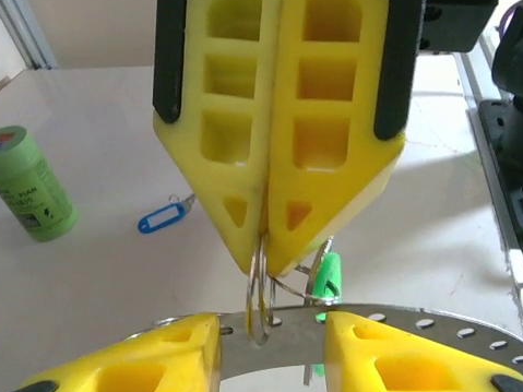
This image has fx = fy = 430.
**Question:** Suppose each object is pasted where the other one was. Is the upright green cylinder at (24, 183) now to the right or left of the blue-headed key at (161, 217)?
**Answer:** Right.

**Question:** In the camera's view, would moving the gripper a little to the left bring it sideways nearer to the blue-headed key at (161, 217)?
**Answer:** Yes.

**Question:** If the picture were flipped upside down, would the green-headed key at (327, 274) be below the upright green cylinder at (24, 183)?
**Answer:** No.

**Question:** If a vertical line is drawn on the image halfway between the upright green cylinder at (24, 183) and the green-headed key at (327, 274), is the upright green cylinder at (24, 183) to its right or left?
**Answer:** Left.

**Question:** Suppose the blue-headed key at (161, 217) were placed in the green-headed key at (327, 274)'s spot. Would it appear larger in the camera image than it does now?
**Answer:** Yes.

